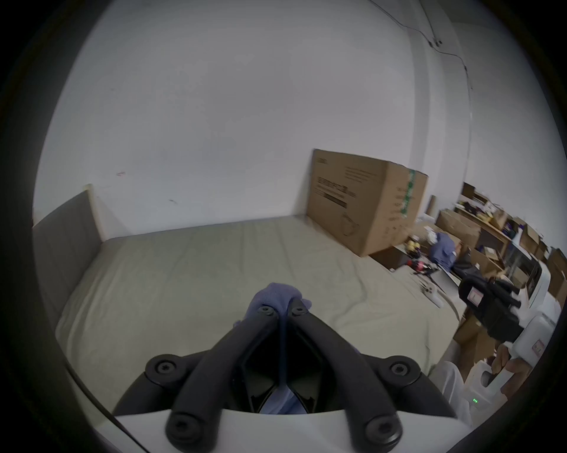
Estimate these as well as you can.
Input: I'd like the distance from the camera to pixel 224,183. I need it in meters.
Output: 0.952 meters.
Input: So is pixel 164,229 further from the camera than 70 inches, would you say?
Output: No.
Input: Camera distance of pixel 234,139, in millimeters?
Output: 860 millimeters.
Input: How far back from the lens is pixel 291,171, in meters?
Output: 1.099 meters.
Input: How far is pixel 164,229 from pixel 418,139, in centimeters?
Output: 281.8 centimeters.
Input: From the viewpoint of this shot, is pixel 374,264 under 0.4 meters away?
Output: No.
